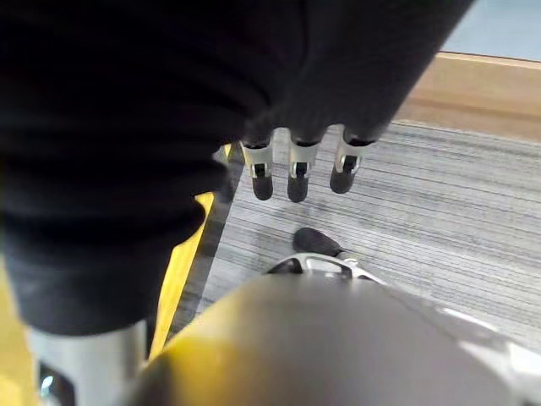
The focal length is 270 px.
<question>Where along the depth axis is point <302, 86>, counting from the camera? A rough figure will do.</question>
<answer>77 mm</answer>
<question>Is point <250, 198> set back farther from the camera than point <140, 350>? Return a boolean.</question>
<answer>True</answer>
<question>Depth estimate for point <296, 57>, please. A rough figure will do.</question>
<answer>66 mm</answer>
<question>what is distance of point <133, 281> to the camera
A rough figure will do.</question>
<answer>72 mm</answer>
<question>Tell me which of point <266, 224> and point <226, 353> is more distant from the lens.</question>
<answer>Point <266, 224></answer>
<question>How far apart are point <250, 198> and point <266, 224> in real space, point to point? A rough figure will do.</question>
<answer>74 mm</answer>
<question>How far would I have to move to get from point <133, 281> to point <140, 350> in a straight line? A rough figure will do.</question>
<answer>27 mm</answer>
